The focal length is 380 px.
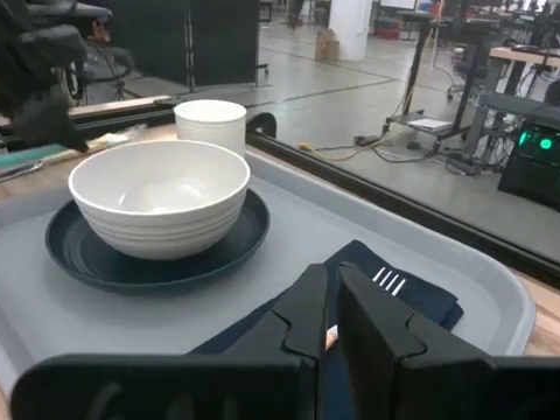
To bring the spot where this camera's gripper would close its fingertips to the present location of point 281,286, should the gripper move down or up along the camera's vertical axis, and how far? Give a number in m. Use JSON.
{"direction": "down", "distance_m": 0.048}

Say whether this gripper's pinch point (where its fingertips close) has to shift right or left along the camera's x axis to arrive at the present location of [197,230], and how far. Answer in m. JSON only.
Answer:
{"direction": "left", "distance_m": 0.077}

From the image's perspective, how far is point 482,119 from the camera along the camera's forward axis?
2943 mm

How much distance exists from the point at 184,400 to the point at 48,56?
409 millimetres

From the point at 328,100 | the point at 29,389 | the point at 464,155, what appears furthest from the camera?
the point at 328,100

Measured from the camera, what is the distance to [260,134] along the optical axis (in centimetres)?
62.7

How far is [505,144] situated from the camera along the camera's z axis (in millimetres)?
2877

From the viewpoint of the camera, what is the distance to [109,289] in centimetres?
29.2

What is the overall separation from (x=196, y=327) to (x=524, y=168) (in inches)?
116.03

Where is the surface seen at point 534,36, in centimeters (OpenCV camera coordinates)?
(186.0, -126.4, 267.6)

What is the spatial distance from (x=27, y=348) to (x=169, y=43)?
12.841 feet

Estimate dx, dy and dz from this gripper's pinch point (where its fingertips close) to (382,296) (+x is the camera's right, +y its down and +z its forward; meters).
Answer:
(0.007, 0.000, -0.028)

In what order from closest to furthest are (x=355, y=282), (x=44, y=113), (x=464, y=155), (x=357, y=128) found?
1. (x=355, y=282)
2. (x=44, y=113)
3. (x=464, y=155)
4. (x=357, y=128)

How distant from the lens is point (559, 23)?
256.4 cm

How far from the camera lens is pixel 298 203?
461mm

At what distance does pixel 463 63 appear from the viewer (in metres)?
3.220

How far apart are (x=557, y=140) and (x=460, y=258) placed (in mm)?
2680

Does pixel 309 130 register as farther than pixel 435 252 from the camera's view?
Yes

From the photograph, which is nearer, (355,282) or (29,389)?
(29,389)

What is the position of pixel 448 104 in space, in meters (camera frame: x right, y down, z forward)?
(1.586, -0.992, 3.498)

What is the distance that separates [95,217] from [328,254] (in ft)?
0.685

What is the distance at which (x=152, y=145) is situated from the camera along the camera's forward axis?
39.0 centimetres

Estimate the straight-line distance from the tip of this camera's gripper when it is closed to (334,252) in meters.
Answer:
0.274

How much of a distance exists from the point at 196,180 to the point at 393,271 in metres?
0.215

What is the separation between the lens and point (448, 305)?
1.009ft

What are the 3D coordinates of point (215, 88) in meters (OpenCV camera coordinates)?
(-0.674, -1.277, 4.000)

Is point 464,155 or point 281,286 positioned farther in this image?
point 464,155
